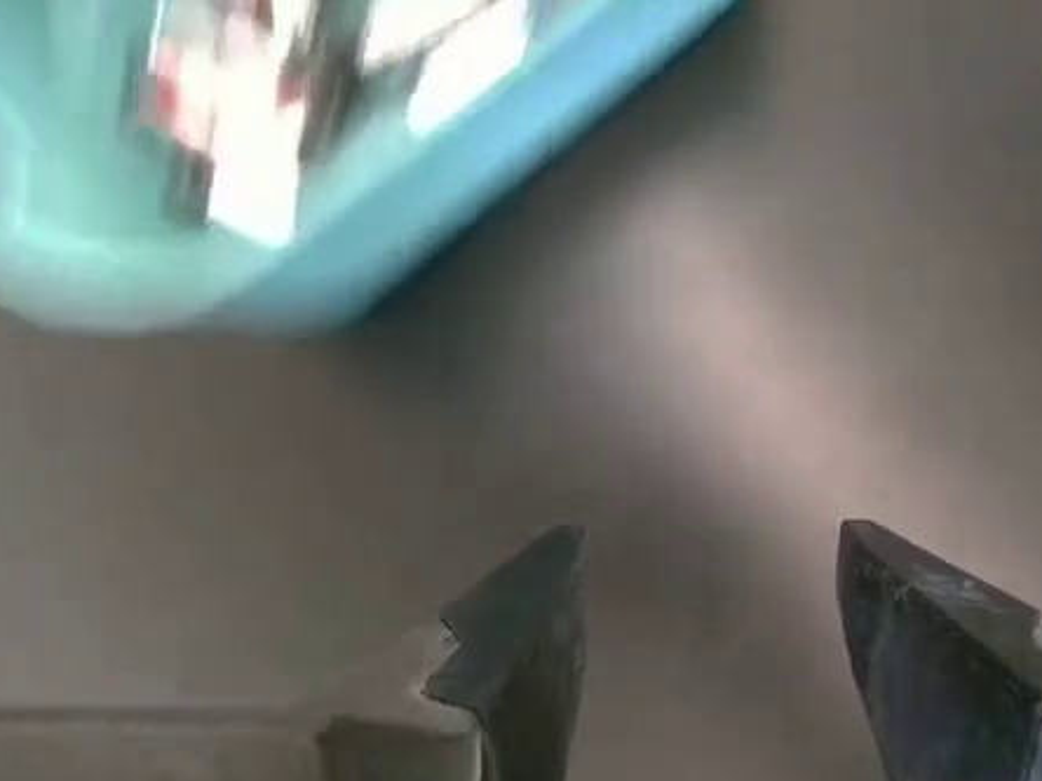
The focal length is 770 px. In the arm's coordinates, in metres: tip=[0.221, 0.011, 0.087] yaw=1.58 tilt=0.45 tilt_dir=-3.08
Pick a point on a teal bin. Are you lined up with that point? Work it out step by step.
Teal bin: pixel (88, 259)
Where the gripper would land: (682, 531)
Offset right in the picture ≈ -0.121 m
Offset up in the picture ≈ 0.057 m
Picture right, in the arm's axes = (cos(yaw), sin(yaw)) = (cos(1.58), sin(1.58)) = (-0.009, 1.000)
Picture up, in the arm's axes = (-sin(yaw), cos(yaw)) = (-1.000, -0.009)
Move = offset right × picture right + offset up × picture up = -0.121 × (-0.009, 1.000) + 0.057 × (-1.000, -0.009) = (-0.056, -0.122) m
Goal = tip + move = (0.221, 0.011) + (-0.056, -0.122) = (0.165, -0.111) m
Distance to move = √((-0.056)² + (-0.122)²) = 0.134 m
Lined up (within 0.02 m)? 0.134 ≥ 0.02, so no
